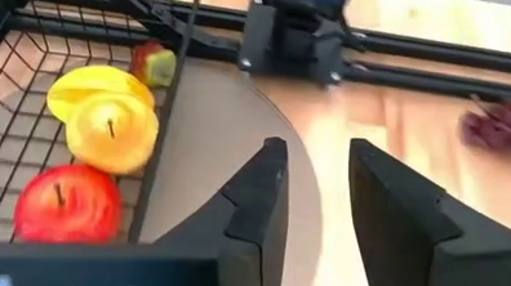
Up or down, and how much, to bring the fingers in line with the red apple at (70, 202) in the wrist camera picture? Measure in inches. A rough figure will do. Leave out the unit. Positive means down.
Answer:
5
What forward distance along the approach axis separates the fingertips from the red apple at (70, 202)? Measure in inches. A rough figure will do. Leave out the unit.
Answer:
7
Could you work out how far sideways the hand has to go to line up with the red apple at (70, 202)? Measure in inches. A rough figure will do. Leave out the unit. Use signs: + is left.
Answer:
7
